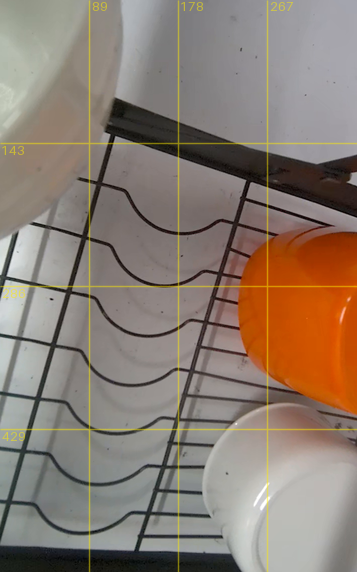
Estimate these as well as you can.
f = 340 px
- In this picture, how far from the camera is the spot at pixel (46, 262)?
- 21.2 centimeters
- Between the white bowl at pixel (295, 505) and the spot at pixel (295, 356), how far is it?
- 9.1 centimeters
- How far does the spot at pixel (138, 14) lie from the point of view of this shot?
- 20.9 centimeters
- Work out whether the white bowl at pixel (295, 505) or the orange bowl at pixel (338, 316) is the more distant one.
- The white bowl
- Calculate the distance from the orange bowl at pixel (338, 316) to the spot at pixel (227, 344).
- 9.5 centimeters
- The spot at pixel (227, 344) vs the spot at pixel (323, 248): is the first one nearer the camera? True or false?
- False
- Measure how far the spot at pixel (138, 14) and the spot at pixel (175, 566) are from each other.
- 38.0 centimeters
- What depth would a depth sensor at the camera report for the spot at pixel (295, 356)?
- 20.2 centimeters
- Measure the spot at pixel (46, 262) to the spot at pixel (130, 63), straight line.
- 14.3 centimeters
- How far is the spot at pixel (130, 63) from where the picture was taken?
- 21.4 centimeters
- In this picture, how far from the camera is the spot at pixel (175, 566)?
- 25.8 centimeters
